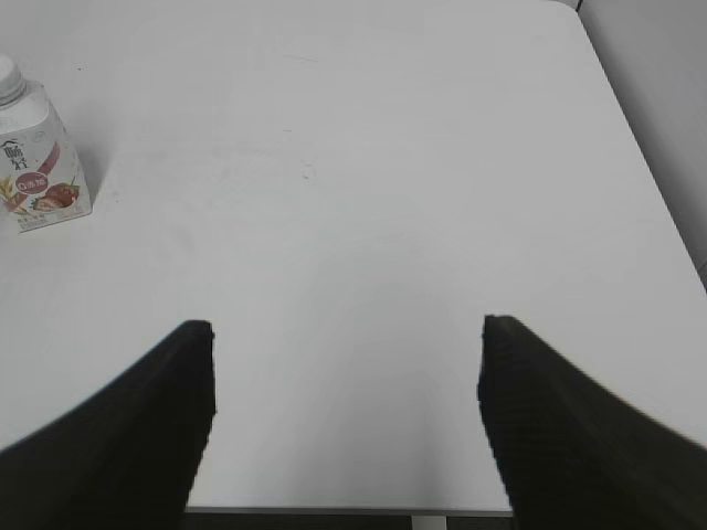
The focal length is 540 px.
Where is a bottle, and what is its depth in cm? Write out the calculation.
Location: (39, 155)
Edge pixels: (8, 57), (52, 224)
Span in the image = √((52 - 8)² + (224 - 57)²) = 173 px
True span ≈ 13.4 cm
Depth = focal length · true span / span in the image = 540 · 13.4 / 173 = 41.8 cm
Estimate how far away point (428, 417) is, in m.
0.36
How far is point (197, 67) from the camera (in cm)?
59.8
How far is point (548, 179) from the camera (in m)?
0.51
